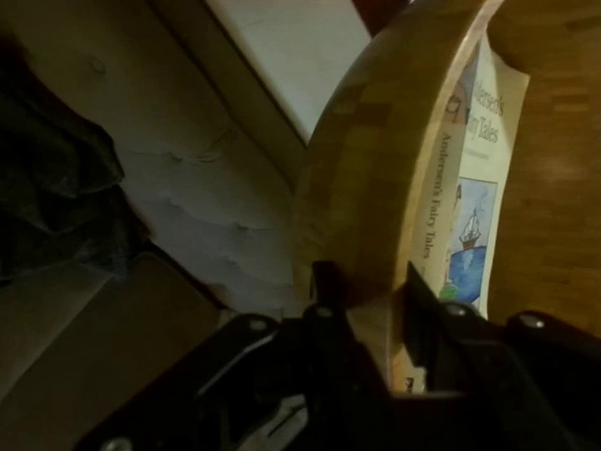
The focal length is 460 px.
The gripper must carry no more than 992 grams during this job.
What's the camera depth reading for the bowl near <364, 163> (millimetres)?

165 millimetres

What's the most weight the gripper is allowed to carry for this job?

The gripper may carry at most 992 grams.

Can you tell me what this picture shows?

A dim indoor view past a black gripper shows a book in a curved wooden object, with tufted upholstery and dark cloth off to the left.

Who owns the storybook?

I can't tell from the photo.

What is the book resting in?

The book is in a curved, light-brown wooden object that looks like a bowl.

